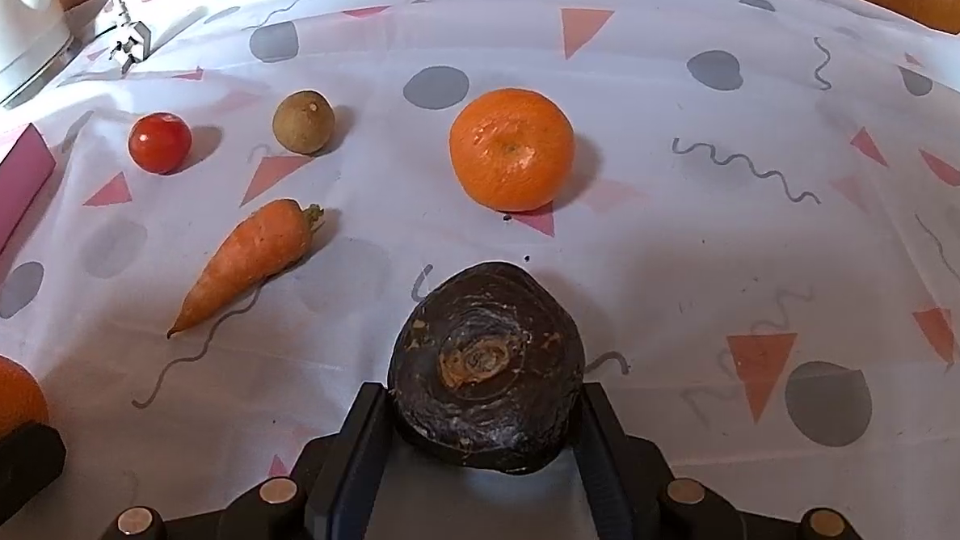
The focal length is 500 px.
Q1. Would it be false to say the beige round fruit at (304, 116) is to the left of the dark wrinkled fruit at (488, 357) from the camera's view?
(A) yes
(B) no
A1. (B)

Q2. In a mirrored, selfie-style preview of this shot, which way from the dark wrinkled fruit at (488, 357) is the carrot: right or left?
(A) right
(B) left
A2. (A)

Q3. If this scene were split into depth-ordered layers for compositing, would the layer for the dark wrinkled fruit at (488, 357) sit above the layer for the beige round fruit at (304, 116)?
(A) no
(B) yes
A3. (B)

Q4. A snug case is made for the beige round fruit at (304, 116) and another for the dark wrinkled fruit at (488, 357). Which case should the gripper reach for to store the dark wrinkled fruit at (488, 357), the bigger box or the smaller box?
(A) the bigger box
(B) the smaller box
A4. (A)

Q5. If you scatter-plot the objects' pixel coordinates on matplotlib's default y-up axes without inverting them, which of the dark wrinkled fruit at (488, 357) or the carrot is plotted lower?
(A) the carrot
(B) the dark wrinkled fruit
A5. (A)

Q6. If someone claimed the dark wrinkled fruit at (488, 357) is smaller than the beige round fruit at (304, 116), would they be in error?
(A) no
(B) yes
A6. (B)

